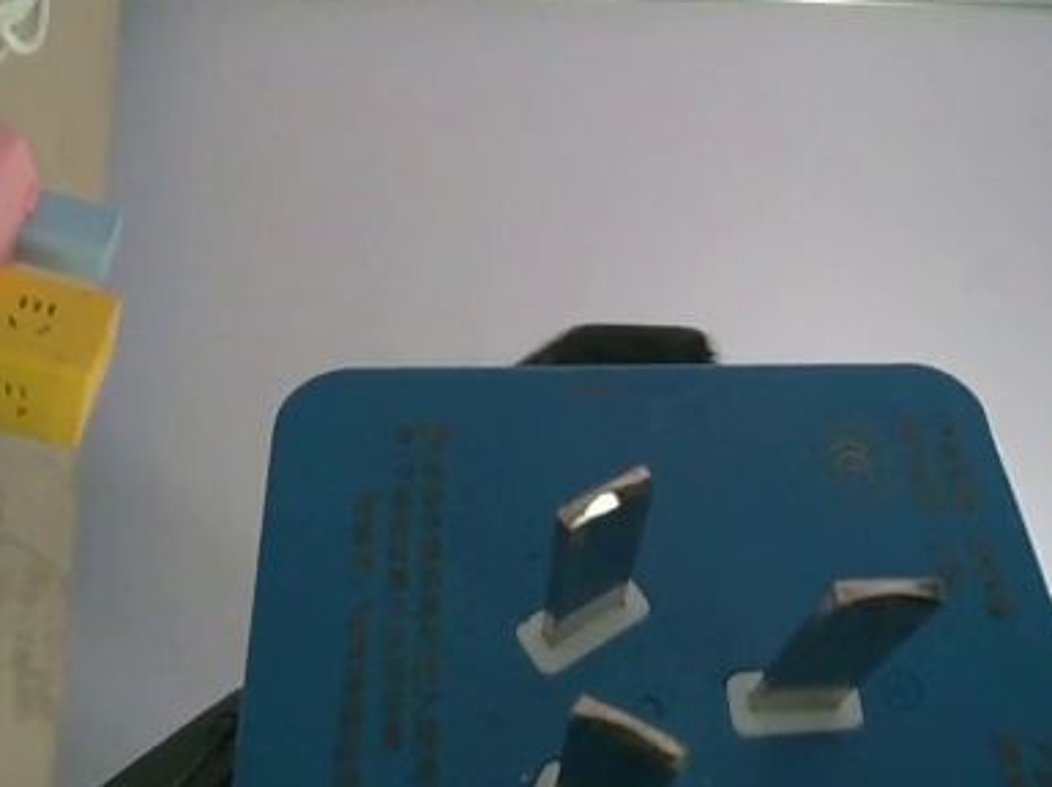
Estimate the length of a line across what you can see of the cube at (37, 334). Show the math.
True size: about 7.9 cm
Edges: (10, 431), (55, 276)
Apparent size = sqrt((55 - 10)^2 + (431 - 276)^2) = 161 px
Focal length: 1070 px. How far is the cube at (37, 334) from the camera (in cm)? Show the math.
Distance from the camera = focal length * true size / apparent size = 1070 * 7.9 / 161 = 52.5 cm
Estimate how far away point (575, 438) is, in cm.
9.1
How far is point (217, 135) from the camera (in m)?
0.865
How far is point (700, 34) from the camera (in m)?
0.940
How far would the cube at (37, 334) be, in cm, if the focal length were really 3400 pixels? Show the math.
Distance from the camera = focal length * true size / apparent size = 3400 * 7.9 / 161 = 166.8 cm
